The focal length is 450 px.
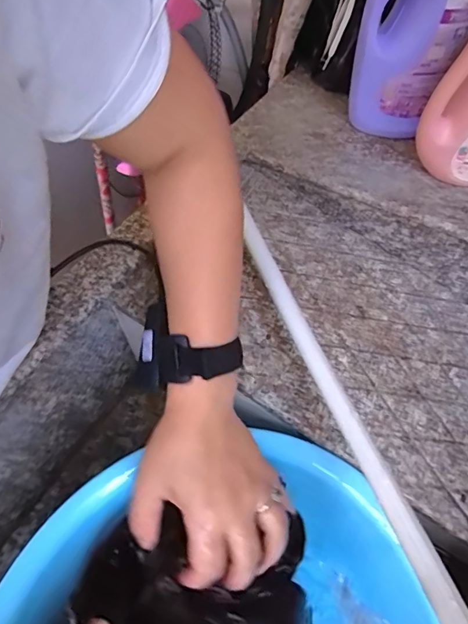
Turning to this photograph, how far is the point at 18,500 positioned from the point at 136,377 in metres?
0.174

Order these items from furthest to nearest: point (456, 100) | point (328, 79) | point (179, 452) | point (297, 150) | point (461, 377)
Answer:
point (328, 79) > point (297, 150) > point (461, 377) > point (456, 100) > point (179, 452)

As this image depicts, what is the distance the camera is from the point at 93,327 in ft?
1.592

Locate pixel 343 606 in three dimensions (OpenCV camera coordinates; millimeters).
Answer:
(106, 275, 451)

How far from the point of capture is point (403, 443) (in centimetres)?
43.9

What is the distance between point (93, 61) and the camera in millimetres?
205

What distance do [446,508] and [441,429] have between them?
0.071 m

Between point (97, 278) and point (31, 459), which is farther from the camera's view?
point (31, 459)

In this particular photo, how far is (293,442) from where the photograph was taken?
1.459 ft

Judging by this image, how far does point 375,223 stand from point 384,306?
0.101 metres

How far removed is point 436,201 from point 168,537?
0.419 metres

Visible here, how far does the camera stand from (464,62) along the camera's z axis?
1.320 feet

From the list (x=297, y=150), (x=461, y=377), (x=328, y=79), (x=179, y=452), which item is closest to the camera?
(x=179, y=452)

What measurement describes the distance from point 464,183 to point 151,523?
1.518 ft

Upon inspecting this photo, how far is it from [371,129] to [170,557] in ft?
1.659

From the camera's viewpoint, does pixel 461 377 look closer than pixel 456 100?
No

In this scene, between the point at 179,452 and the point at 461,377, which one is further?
the point at 461,377

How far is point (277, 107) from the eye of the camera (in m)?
0.605

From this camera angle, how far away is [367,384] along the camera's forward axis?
46.0 centimetres

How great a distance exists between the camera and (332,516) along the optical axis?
0.451m

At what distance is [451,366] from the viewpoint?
485 millimetres

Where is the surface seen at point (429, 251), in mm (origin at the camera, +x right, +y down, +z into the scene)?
(231, -73, 507)

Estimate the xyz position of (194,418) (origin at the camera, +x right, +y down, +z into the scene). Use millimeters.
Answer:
(-26, 74, 339)
